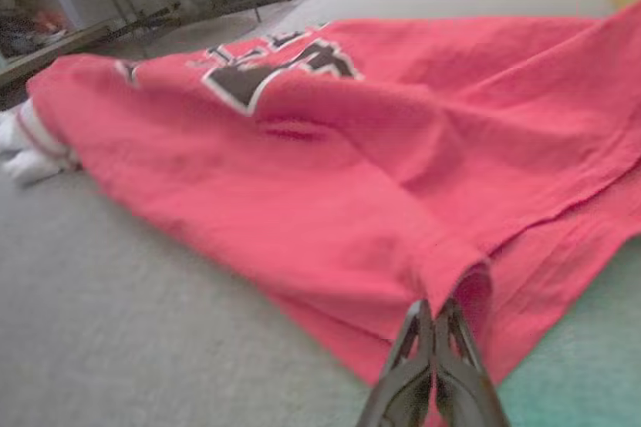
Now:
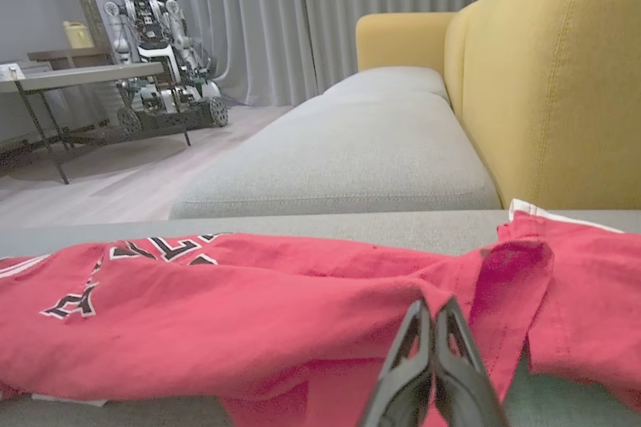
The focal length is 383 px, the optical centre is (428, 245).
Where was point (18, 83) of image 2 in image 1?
out of view
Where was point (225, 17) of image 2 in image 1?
out of view
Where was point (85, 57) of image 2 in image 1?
out of view
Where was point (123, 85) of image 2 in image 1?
out of view
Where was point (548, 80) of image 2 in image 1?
out of view
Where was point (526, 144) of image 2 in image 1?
out of view
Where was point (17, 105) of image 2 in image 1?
out of view
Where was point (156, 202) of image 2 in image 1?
hidden
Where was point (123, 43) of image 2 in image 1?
out of view
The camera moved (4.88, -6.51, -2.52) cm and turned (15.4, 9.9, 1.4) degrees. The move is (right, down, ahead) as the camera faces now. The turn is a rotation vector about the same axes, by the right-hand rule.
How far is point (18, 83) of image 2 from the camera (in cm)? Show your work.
Same point in image 1: out of view, so can't triangulate
Depth by eye ~ 150.5 cm
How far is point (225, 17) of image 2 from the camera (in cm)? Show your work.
Same point in image 1: out of view, so can't triangulate
Depth by eye ~ 316.8 cm
